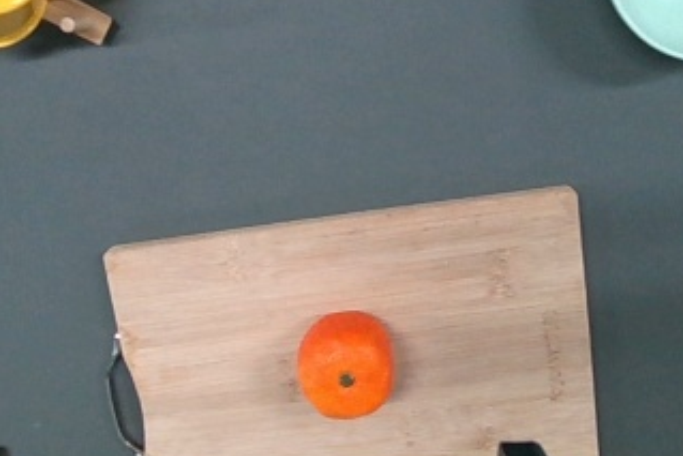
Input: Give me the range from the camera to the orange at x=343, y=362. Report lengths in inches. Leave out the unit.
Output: 21.0
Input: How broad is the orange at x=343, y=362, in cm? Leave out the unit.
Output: 6.2
